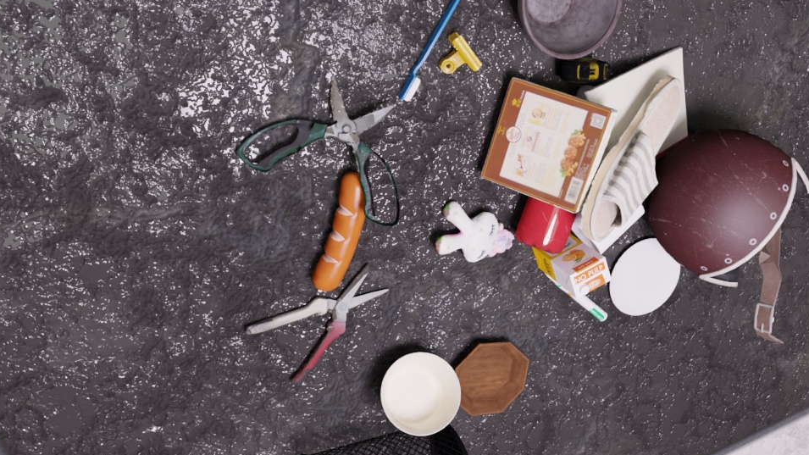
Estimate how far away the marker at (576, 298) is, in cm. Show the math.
Opposite edges: (555, 280), (603, 321)
Physical span parallel to the image plane ≈ 9.9 cm
Apparent span = √((603 - 555)² + (321 - 280)²) = 63 px
Focal length ≈ 780 px
Distance = focal length × physical span / apparent span = 780 × 9.9 / 63 = 122.6 cm
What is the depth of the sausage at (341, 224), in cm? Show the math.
Opposite edges: (358, 174), (323, 291)
Physical span parallel to the image plane ≈ 16.1 cm
Apparent span = √((358 - 323)² + (291 - 174)²) = 122 px
Distance = focal length × physical span / apparent span = 780 × 16.1 / 122 = 102.9 cm
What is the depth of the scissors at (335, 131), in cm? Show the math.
Opposite edges: (236, 149), (398, 220)
Physical span parallel to the image plane ≈ 22.1 cm
Apparent span = √((398 - 236)² + (220 - 149)²) = 177 px
Distance = focal length × physical span / apparent span = 780 × 22.1 / 177 = 97.4 cm
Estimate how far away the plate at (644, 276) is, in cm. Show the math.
Opposite edges: (614, 306), (670, 255)
Physical span parallel to the image plane ≈ 12.3 cm
Apparent span = √((670 - 614)² + (306 - 255)²) = 76 px
Distance = focal length × physical span / apparent span = 780 × 12.3 / 76 = 126.2 cm
